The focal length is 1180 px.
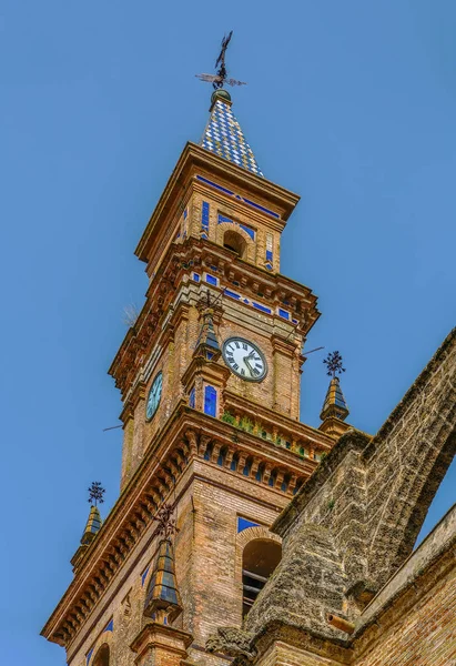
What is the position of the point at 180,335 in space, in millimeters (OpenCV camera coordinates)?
(-1287, 75, 31875)

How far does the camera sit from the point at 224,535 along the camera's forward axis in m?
25.6

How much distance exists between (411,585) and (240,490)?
48.4ft

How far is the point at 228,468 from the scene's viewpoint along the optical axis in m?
27.1

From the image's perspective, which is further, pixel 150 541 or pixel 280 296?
pixel 280 296

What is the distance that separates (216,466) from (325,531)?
38.9 feet

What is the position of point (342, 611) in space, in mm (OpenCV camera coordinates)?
(1325, 3222, 13703)

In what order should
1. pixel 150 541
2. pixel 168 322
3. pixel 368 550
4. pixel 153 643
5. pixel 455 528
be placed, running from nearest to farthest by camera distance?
pixel 455 528, pixel 368 550, pixel 153 643, pixel 150 541, pixel 168 322

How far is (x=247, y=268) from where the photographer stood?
33781 mm

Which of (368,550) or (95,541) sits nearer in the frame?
(368,550)

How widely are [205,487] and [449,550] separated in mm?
14742

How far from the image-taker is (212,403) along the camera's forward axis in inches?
1102

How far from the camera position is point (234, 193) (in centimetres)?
3716

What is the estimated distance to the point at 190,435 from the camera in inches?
1059

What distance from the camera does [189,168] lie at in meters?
37.1

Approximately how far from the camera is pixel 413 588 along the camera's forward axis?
485 inches

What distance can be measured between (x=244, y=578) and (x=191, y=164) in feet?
50.0

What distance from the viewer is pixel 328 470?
16.4 meters

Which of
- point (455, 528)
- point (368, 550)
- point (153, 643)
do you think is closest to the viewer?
point (455, 528)

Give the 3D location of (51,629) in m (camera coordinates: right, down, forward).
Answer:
(-4.67, 7.85, 31.27)

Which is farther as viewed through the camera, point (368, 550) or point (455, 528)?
point (368, 550)

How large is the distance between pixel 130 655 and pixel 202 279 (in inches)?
441

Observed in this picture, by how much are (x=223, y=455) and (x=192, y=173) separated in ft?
40.9
